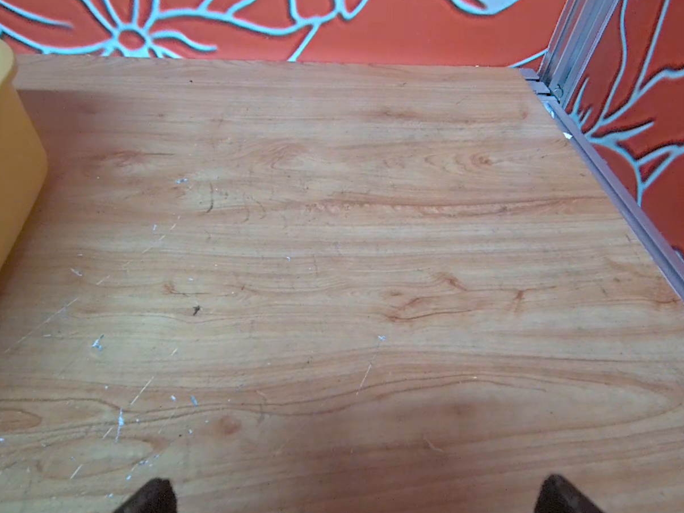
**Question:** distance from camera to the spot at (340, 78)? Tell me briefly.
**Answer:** I'd estimate 37.5 cm.

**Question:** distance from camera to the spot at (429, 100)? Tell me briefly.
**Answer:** I'd estimate 35.7 cm.

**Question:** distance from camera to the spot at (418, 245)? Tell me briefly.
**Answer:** I'd estimate 24.0 cm.

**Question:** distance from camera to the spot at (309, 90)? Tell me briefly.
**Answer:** I'd estimate 35.8 cm.

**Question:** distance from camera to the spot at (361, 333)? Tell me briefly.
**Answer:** I'd estimate 19.9 cm.

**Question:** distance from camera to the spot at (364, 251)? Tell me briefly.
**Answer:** I'd estimate 23.6 cm.

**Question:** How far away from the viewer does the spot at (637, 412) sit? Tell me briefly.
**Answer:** About 17.5 cm from the camera.

